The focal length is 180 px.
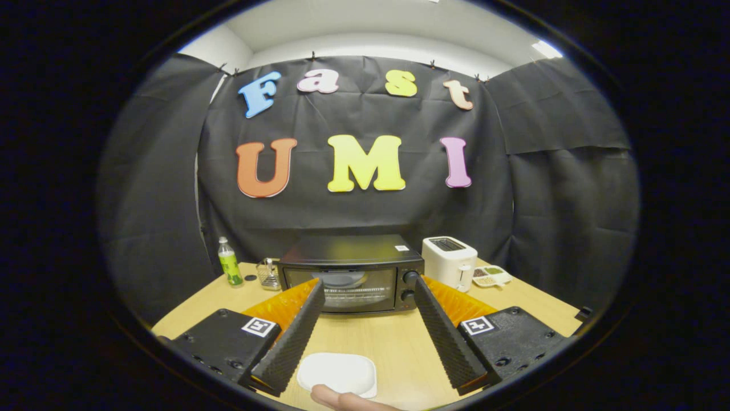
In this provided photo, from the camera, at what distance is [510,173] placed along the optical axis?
860 mm

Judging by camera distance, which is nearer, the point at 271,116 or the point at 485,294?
the point at 485,294

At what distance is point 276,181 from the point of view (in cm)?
73.4

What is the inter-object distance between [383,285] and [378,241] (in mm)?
173

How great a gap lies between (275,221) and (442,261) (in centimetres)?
67.5

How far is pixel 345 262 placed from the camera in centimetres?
36.1

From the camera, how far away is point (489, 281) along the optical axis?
46.4 cm

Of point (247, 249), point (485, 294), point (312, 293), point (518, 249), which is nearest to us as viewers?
point (312, 293)

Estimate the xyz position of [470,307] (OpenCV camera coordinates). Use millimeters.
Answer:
(61, 69, 82)

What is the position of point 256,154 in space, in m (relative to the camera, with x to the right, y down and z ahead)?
(-0.536, -0.288, 0.713)

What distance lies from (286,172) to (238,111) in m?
0.572

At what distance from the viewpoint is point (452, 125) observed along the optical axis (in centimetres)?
84.4

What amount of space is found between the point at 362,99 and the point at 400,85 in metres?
0.267

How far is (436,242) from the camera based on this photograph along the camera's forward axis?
1.884ft

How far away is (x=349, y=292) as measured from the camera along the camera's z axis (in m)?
0.381

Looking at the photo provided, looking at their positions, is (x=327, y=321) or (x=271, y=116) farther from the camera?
(x=271, y=116)

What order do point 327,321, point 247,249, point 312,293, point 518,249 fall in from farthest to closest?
1. point 518,249
2. point 247,249
3. point 327,321
4. point 312,293

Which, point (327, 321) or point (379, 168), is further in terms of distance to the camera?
point (379, 168)

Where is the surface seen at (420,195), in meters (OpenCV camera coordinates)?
(0.231, -0.066, 0.821)

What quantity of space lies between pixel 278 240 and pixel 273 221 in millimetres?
100

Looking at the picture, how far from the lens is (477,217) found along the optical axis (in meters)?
0.867

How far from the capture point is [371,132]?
2.691 ft

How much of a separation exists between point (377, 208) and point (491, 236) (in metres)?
0.695
